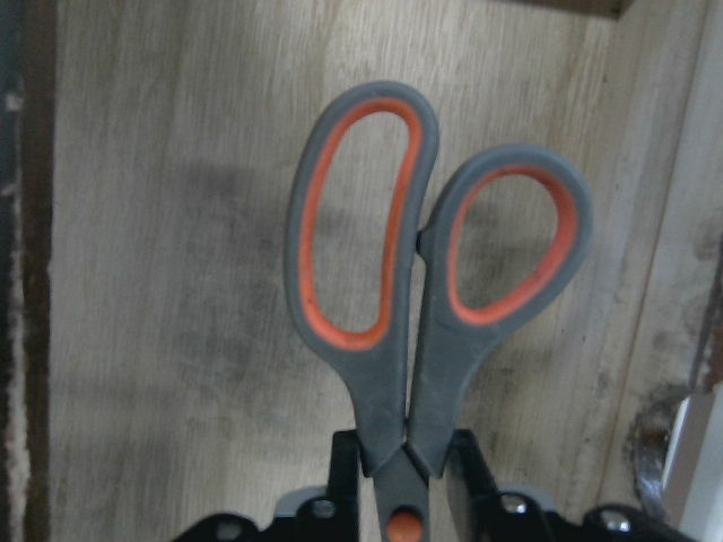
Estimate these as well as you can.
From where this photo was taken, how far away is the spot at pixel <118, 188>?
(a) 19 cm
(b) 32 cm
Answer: a
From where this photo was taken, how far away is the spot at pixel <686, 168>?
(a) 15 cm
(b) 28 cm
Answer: a
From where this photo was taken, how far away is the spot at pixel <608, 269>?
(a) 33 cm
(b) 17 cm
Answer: b
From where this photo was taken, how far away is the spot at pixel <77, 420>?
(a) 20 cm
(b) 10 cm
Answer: a
